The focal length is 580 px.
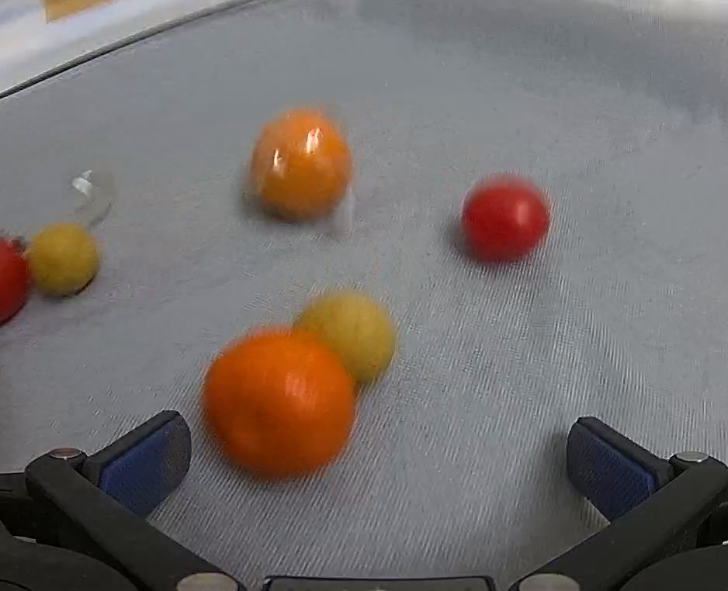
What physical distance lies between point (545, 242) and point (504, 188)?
0.025 m

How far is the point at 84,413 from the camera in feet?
0.498

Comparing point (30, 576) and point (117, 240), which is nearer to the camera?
point (30, 576)

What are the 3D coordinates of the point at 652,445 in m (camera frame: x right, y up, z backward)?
(0.077, -0.041, -0.138)

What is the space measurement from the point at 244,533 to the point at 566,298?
0.389 ft

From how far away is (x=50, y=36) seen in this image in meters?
0.351

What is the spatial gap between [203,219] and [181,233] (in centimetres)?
1.1

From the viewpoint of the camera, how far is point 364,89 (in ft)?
0.876

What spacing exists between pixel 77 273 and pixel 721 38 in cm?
32.5

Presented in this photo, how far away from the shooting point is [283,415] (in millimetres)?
127

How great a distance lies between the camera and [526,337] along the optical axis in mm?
167

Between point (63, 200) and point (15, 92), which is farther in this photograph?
point (15, 92)

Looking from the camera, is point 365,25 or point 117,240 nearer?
point 117,240

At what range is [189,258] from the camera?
19.6 centimetres

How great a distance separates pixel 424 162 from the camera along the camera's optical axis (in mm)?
228

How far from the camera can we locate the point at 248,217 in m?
0.210

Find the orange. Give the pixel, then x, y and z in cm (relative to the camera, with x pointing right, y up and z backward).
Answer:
[278,405], at (-1.9, -2.4, -12.7)

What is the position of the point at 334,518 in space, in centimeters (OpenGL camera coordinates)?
(-0.7, -5.3, -13.1)
